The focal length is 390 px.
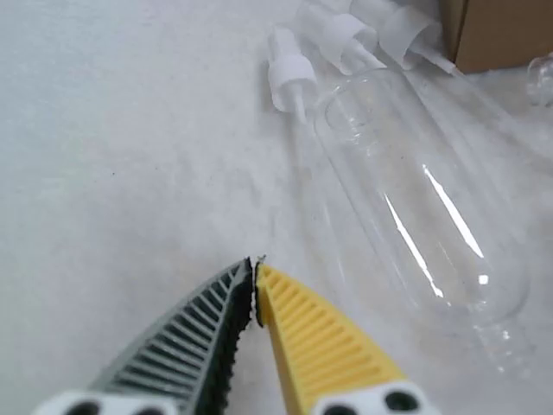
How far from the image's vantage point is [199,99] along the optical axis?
0.722 ft

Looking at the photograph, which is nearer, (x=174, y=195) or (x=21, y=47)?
(x=174, y=195)

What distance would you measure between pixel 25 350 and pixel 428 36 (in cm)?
25.0

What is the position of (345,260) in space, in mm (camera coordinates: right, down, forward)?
(28, 22, 162)

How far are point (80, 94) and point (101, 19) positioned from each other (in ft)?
0.212

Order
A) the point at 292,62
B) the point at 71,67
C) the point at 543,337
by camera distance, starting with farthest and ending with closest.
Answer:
the point at 71,67
the point at 292,62
the point at 543,337

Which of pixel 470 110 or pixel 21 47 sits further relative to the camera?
pixel 21 47

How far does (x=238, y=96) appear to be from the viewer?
21.2 centimetres

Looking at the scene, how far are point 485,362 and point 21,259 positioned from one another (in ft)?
0.765

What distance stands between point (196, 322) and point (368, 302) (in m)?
0.078

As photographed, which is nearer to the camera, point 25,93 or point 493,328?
point 493,328

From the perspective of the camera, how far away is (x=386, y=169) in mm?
170

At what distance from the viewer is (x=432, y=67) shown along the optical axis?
0.595 ft

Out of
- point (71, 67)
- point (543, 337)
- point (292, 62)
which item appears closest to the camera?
point (543, 337)

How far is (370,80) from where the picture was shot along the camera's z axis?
7.43 inches

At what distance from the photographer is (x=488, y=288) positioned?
0.142m

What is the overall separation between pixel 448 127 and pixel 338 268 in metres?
0.077

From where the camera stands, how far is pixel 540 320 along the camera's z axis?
0.134 m

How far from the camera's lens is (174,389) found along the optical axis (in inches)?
3.13

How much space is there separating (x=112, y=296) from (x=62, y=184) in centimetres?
8.3

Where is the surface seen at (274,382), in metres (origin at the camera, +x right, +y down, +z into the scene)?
(-0.001, 0.069, 0.155)

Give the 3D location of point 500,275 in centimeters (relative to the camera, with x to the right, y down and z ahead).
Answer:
(8.1, 2.4, 14.2)

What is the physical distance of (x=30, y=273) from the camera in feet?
0.702
